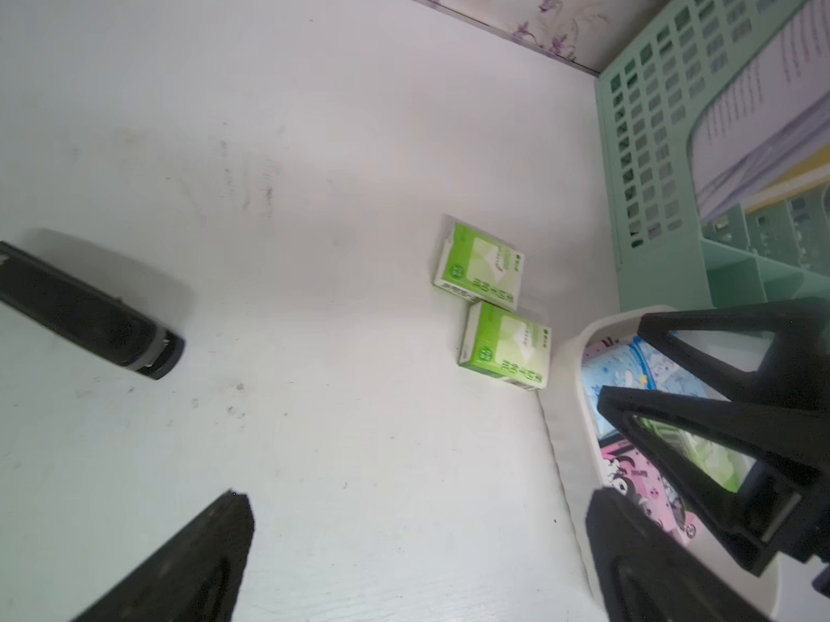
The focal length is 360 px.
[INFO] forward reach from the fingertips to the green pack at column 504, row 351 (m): 0.187
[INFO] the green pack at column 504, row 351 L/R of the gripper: right
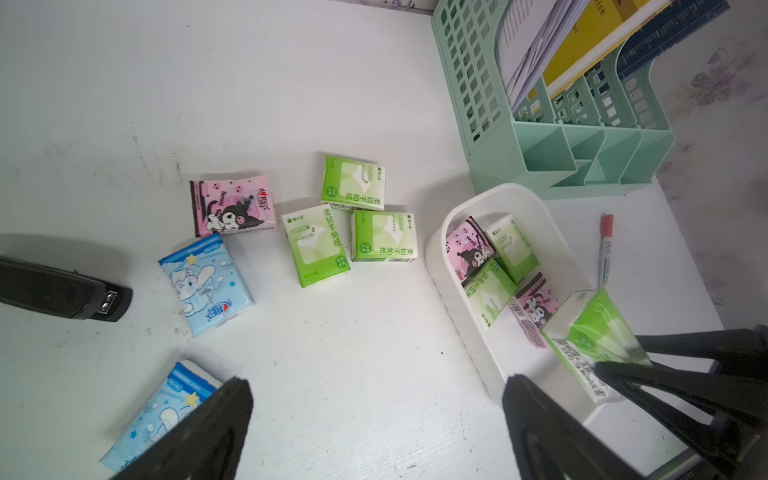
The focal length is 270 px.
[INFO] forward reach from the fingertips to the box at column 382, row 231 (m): 0.212
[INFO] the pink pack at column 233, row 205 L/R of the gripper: left
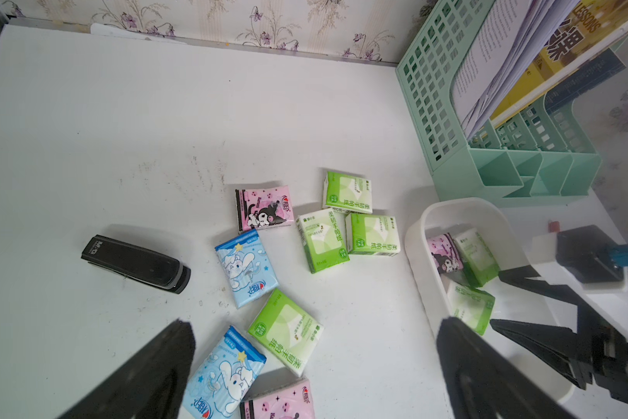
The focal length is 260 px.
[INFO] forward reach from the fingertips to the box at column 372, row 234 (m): 0.239
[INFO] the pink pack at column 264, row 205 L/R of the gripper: left
